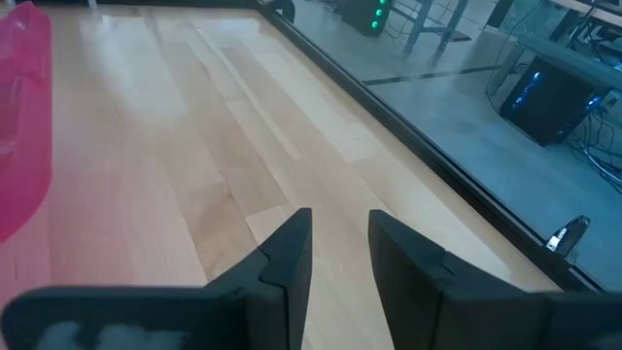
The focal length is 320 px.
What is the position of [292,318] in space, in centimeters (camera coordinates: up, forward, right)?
(-3.3, 7.1, -0.4)

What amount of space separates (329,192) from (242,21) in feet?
1.57

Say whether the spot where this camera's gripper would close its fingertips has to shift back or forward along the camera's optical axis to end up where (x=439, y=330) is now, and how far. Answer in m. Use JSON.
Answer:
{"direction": "back", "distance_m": 0.050}

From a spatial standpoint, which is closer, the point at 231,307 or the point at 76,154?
the point at 231,307

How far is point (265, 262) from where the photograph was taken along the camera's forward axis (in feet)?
0.22

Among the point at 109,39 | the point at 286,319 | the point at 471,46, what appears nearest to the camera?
the point at 286,319

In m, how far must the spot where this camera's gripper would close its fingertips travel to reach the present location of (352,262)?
0.17

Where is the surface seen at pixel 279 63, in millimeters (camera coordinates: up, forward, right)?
(187, 528, -51)

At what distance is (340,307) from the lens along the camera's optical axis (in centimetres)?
23.8

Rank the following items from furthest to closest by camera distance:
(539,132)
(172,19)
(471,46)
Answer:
(471,46), (539,132), (172,19)

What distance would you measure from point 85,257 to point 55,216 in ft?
0.16

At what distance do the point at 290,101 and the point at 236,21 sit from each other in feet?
0.98

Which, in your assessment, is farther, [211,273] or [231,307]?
[211,273]

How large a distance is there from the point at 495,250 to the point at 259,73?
39.6cm

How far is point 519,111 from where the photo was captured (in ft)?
8.23

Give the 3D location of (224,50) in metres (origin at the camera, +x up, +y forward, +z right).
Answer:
(0.209, 0.524, -0.144)

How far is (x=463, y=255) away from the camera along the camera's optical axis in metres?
0.30

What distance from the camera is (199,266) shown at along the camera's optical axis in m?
0.24

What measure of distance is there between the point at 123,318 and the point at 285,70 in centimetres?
51.5

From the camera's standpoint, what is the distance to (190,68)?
455 mm

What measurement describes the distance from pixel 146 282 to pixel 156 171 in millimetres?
115

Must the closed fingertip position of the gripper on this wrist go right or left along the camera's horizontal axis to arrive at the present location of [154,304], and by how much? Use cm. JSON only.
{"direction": "left", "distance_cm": 2.7}

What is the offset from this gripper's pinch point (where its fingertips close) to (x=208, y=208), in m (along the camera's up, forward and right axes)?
(-0.011, 0.171, -0.101)

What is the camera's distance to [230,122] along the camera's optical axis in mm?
381

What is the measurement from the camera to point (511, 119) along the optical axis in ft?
8.41

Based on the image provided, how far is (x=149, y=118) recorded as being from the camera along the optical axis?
35.4 cm

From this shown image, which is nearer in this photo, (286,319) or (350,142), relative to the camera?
(286,319)
